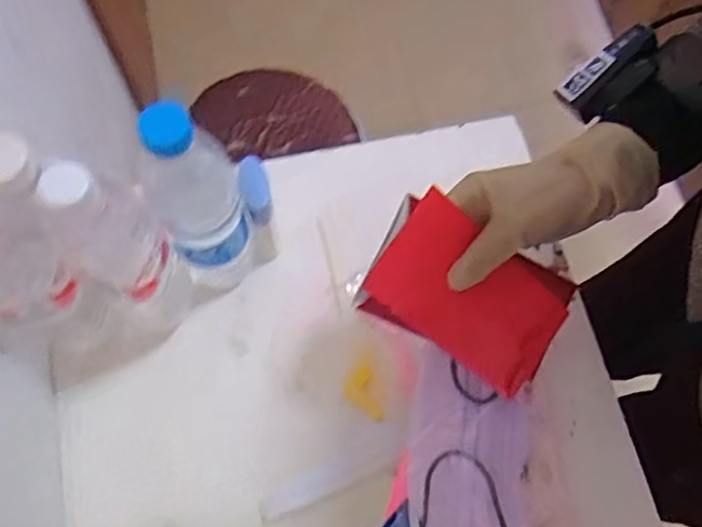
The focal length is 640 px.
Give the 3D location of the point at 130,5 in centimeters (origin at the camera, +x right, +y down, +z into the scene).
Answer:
(-45.9, -53.5, 133.8)

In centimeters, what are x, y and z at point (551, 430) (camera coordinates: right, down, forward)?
(16.2, 13.5, 52.1)

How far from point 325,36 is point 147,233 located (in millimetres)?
2009

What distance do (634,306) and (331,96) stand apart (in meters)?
0.55

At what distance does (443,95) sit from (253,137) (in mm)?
1651

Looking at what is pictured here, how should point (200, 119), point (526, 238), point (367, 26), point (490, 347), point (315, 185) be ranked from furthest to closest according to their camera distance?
1. point (367, 26)
2. point (200, 119)
3. point (315, 185)
4. point (490, 347)
5. point (526, 238)

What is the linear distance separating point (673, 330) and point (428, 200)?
0.44 m

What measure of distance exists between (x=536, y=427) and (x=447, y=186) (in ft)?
0.79

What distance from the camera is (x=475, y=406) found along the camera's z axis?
1.647 feet

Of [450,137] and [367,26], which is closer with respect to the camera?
[450,137]

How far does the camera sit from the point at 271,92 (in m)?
1.02

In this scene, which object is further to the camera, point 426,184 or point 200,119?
point 200,119

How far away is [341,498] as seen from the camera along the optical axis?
0.52 metres

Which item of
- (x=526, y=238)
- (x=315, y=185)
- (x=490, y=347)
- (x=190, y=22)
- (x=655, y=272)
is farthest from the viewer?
(x=190, y=22)

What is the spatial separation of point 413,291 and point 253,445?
0.644 feet

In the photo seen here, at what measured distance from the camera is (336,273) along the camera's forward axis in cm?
58.4

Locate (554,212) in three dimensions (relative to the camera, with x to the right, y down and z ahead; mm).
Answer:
(132, -33, 417)

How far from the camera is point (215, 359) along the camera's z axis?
544mm

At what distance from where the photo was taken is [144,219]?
1.434 feet

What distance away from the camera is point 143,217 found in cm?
43.7

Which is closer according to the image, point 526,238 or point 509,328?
point 526,238

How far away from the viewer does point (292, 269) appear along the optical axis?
582 mm

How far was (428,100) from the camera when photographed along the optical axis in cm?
249.9
